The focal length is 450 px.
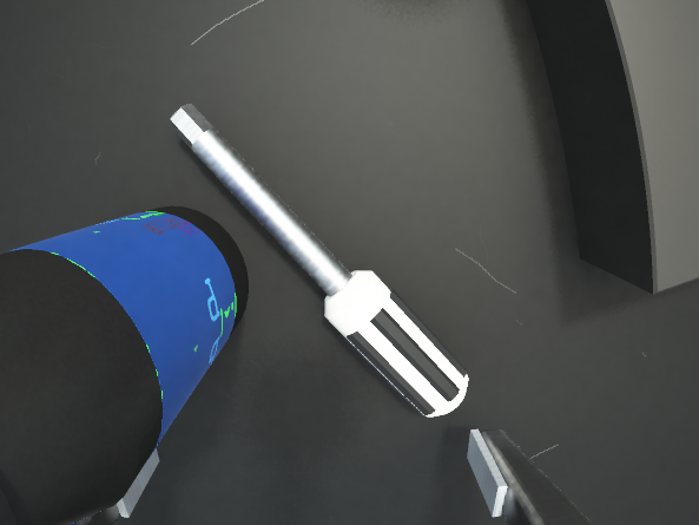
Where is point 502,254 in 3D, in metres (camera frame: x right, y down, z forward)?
(0.045, -0.002, 0.126)

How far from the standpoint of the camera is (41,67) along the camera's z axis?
0.372 ft

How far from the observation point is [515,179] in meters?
0.121

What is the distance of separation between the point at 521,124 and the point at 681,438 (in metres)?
0.147

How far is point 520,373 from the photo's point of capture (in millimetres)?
134

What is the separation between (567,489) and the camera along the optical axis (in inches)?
5.75

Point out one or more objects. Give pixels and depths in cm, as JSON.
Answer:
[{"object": "box", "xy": [696, 118], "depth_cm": 7.7}, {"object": "screwdriver", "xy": [348, 293], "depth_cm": 11.2}, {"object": "bottle", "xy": [40, 382], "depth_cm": 4.4}]

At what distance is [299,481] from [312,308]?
6.6 cm

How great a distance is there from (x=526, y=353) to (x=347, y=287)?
6.4 cm

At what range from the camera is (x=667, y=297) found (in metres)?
0.129

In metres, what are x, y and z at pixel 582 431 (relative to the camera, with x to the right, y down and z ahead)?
(0.085, 0.061, 0.140)

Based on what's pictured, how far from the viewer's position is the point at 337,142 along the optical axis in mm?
120

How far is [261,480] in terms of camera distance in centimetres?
14.5

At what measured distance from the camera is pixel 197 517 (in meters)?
0.150

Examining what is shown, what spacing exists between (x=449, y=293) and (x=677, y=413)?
0.115m
